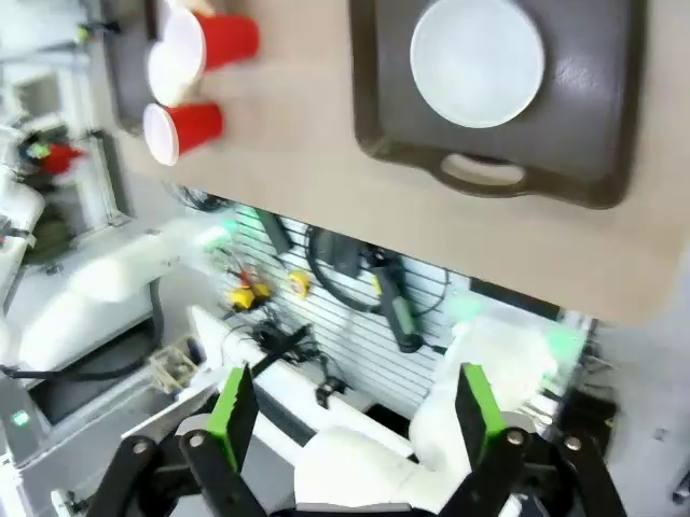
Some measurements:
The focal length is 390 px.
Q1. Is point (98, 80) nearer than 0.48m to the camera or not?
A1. nope

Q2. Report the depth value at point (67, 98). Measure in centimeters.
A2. 312.3cm

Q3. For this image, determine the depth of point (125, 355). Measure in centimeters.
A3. 444.7cm

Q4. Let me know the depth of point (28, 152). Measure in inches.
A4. 26.1in

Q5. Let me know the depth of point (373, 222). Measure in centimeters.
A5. 49.6cm

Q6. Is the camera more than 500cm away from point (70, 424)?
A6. nope

